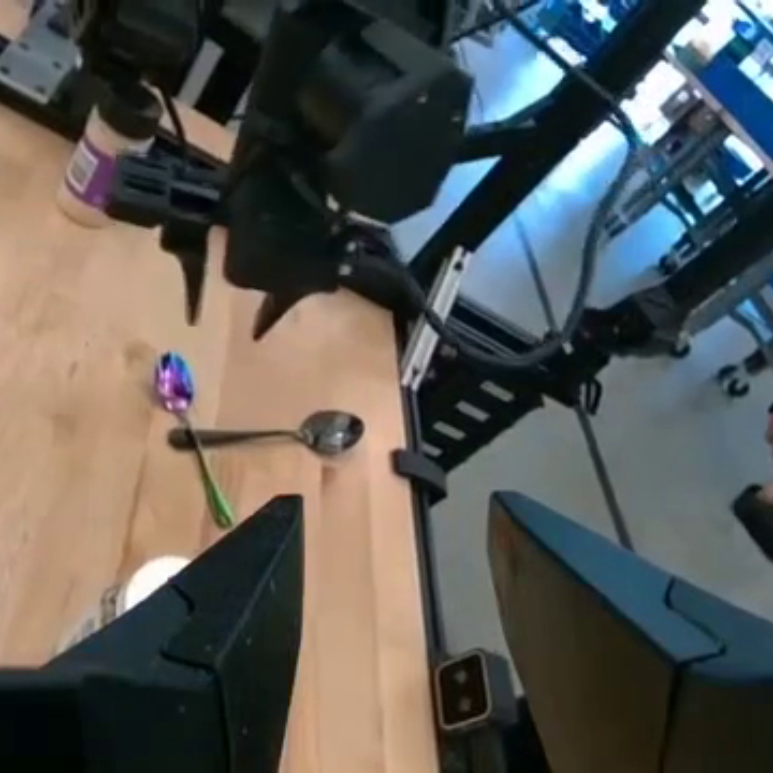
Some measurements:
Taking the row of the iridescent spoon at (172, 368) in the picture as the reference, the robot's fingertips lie below it.
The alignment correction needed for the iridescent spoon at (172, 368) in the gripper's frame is 12.3 centimeters left and 9.8 centimeters down.
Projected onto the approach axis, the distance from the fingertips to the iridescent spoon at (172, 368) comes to 38.0 centimeters.
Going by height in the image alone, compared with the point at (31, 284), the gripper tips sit lower.
